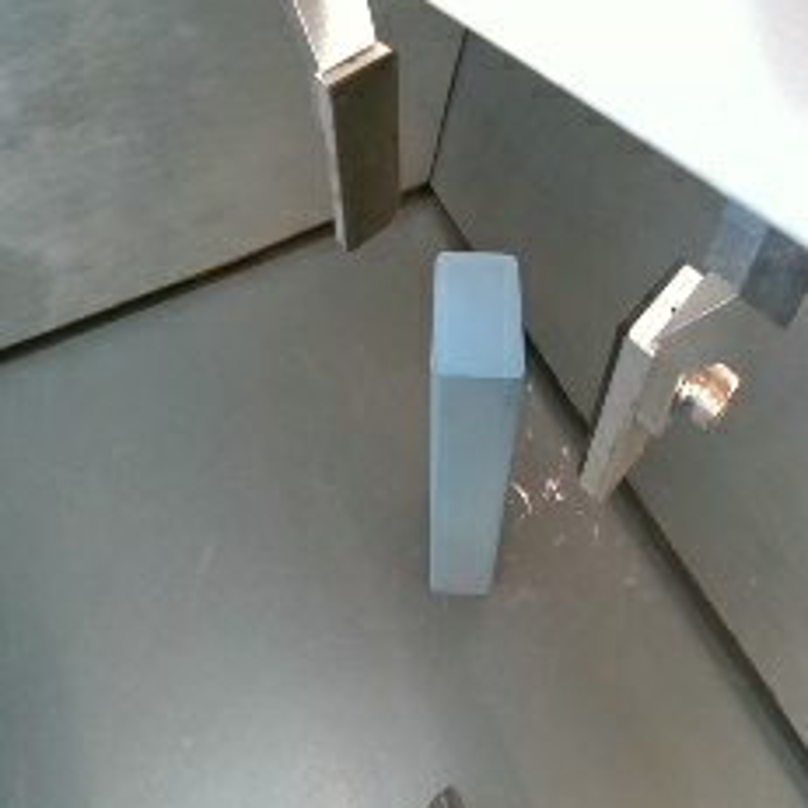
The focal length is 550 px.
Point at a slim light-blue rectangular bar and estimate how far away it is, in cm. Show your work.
Pixel: (477, 316)
Edge pixels: (431, 423), (515, 423)
Size in the image = 515 − 431 = 84 px
Actual size ≈ 2.5 cm
Depth = focal length × actual size / size in the image = 550 × 2.5 / 84 = 16.4 cm
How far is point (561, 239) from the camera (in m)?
0.28
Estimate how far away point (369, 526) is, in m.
0.24
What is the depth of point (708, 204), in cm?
23.7
